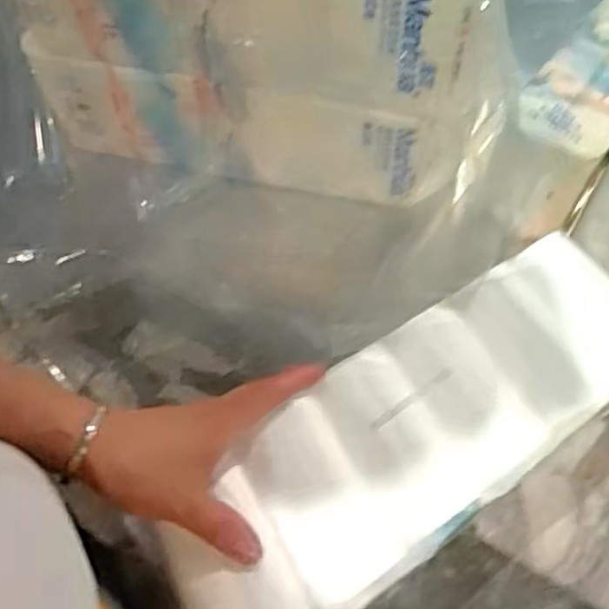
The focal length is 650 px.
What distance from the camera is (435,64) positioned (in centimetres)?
48.3

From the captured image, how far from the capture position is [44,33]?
0.55 metres

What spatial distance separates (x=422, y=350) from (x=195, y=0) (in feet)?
1.04

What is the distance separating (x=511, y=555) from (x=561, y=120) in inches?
13.82

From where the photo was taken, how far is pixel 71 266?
616mm

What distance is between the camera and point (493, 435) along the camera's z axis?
0.45 meters

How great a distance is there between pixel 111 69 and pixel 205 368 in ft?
0.88

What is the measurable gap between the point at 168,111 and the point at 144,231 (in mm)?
111

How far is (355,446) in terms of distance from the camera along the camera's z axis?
0.45m

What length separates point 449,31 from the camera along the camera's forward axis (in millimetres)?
453

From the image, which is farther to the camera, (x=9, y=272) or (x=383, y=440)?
(x=9, y=272)

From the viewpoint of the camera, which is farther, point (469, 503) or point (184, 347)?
point (184, 347)

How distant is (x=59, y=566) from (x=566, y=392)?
0.33 meters

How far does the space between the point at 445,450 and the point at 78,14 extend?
436 mm

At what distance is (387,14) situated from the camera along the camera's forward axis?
0.46m

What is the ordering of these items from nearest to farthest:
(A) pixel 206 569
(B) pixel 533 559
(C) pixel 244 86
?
(A) pixel 206 569, (B) pixel 533 559, (C) pixel 244 86

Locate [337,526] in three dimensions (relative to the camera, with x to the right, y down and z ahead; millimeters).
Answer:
(24, 131, 430)

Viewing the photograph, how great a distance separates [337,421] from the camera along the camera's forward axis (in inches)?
17.95

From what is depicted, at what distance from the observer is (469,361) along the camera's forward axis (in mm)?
475

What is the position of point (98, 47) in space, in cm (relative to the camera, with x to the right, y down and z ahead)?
(-17.0, -21.9, 54.6)

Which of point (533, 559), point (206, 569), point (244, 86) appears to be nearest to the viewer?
point (206, 569)

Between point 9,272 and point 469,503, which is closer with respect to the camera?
point 469,503

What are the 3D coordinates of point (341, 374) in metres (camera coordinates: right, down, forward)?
(0.028, 0.044, 0.469)
